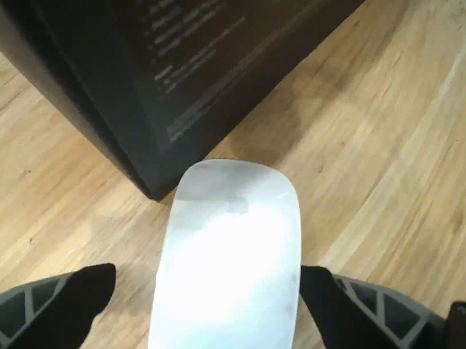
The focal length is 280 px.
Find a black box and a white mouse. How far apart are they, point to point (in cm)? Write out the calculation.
Black box: at (156, 27), depth ~ 5.0 cm
White mouse: at (225, 302), depth ~ 10.7 cm
Difference in the image plane ~ 7.6 cm
Depth difference = 10.7 - 5.0 = 5.7 cm
Distance = sqrt(difference in the image plane**2 + depth difference**2) = sqrt(7.6**2 + 5.7**2) = 9.5 cm
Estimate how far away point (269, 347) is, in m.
0.106
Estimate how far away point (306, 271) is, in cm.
10.5
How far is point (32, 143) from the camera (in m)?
0.147
